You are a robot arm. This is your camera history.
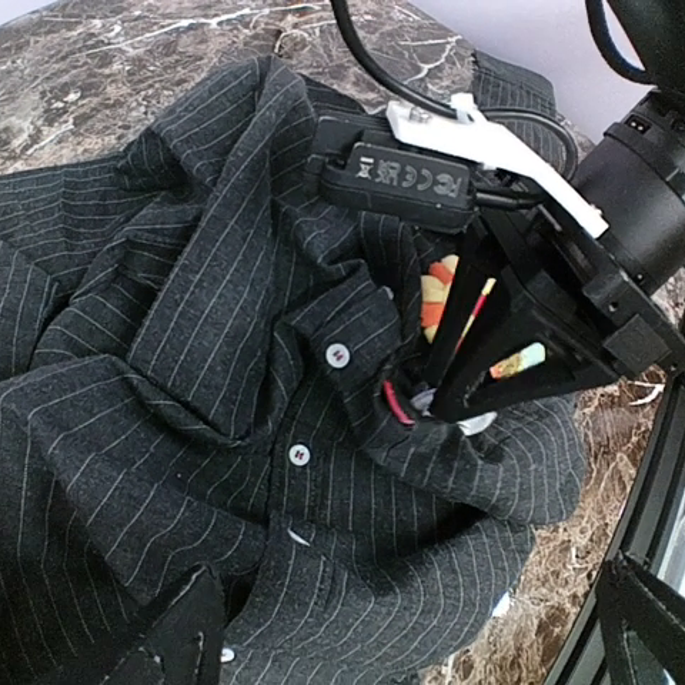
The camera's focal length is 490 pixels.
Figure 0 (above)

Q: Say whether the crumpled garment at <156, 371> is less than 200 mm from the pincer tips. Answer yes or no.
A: Yes.
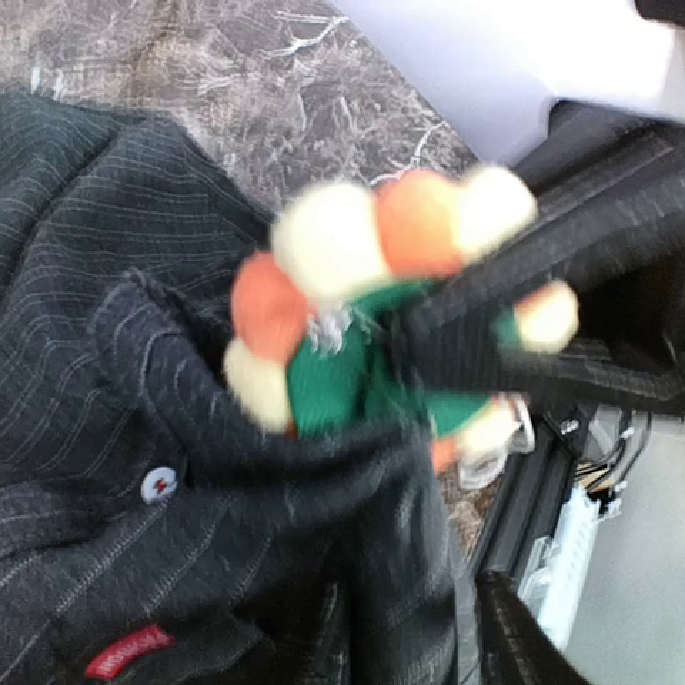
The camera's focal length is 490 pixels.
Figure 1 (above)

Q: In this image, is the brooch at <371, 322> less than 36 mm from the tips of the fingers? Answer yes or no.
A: No.
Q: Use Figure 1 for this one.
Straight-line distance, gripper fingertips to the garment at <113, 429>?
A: Approximately 114 mm.
